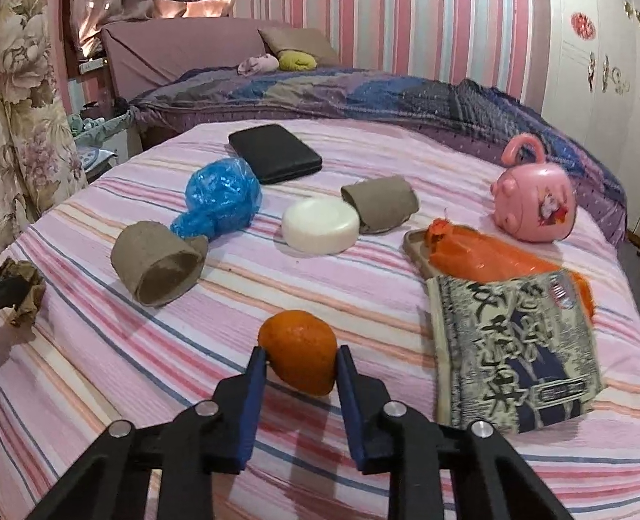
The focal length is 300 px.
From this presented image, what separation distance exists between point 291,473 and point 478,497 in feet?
0.270

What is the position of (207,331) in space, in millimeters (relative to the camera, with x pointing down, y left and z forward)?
(40, 63, 155)

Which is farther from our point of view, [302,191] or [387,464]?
[302,191]

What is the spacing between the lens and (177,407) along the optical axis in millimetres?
117

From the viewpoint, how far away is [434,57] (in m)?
2.012

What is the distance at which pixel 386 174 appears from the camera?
31.1cm

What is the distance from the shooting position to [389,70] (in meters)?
2.266

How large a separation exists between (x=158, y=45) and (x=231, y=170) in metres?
1.756

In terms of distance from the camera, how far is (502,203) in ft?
0.778

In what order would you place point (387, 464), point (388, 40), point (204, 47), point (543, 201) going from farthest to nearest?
1. point (388, 40)
2. point (204, 47)
3. point (543, 201)
4. point (387, 464)

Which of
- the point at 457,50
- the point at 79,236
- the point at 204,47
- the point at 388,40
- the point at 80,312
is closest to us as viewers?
the point at 80,312

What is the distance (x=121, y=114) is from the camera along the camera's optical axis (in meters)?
1.088

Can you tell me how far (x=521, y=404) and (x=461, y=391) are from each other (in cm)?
3.5

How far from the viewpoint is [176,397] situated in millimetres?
121

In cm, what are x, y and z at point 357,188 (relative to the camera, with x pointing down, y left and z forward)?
(-6.1, -3.2, 24.3)

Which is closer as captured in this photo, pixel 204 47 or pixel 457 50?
pixel 204 47

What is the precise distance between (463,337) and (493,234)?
0.159 metres

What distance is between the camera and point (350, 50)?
2.282 metres

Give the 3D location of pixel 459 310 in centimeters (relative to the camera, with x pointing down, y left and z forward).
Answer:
(2.6, -7.5, 14.4)

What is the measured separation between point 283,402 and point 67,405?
0.411 feet

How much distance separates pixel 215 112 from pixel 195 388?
1108 millimetres

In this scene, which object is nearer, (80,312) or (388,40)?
(80,312)

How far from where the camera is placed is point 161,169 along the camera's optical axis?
1.090 feet
